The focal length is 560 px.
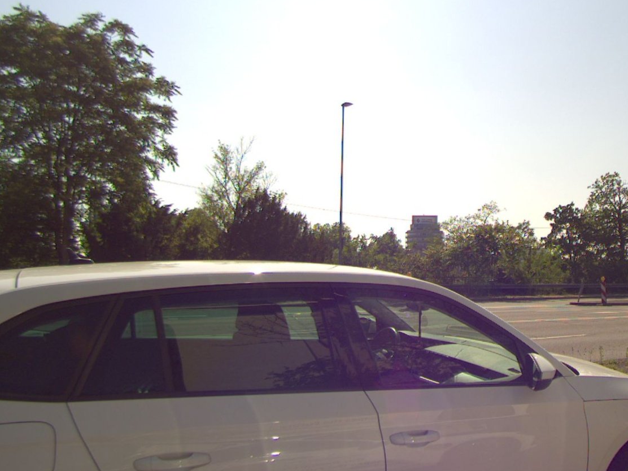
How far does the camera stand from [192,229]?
31485 mm

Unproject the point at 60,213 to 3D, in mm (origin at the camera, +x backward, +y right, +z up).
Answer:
(-30483, -12574, 999)

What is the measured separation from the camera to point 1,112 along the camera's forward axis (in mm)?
26107

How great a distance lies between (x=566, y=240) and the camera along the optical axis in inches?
1662

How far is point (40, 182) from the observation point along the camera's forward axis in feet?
93.8

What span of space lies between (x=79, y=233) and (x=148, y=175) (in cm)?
743

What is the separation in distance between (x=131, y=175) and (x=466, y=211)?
87.8 feet

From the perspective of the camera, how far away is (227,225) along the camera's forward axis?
31983 mm

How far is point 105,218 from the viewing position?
3113cm

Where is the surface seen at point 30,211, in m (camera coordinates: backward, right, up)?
(-29.31, -13.39, 1.05)

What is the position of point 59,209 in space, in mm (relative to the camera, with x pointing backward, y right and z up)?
(-31124, -12852, 1223)

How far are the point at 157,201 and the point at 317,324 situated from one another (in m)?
31.0

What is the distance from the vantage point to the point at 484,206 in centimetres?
4422

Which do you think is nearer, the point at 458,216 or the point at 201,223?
the point at 201,223

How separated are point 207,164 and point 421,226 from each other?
19313mm

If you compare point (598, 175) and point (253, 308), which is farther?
point (598, 175)

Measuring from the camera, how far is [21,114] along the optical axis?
25.5 metres

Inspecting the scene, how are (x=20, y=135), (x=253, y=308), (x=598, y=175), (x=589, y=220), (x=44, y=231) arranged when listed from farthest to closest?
(x=598, y=175) > (x=589, y=220) > (x=44, y=231) > (x=20, y=135) > (x=253, y=308)

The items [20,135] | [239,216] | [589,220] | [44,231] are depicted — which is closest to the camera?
[20,135]

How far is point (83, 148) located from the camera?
88.2ft

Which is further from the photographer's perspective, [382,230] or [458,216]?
[458,216]

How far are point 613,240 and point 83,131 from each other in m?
42.6

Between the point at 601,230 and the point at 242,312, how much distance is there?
156 feet
